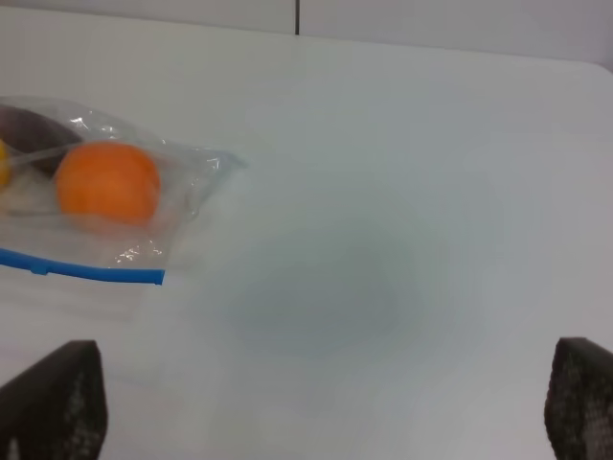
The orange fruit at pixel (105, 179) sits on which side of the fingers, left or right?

Left

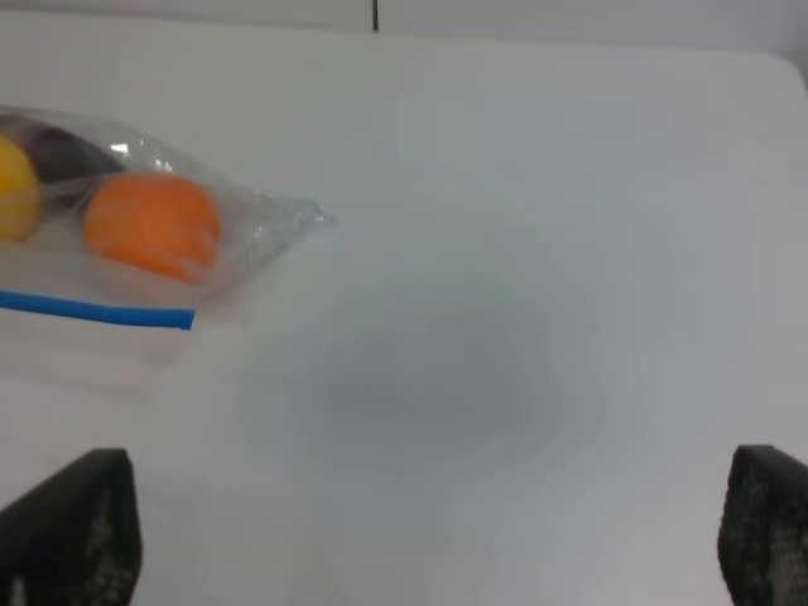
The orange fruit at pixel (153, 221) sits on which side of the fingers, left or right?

Left

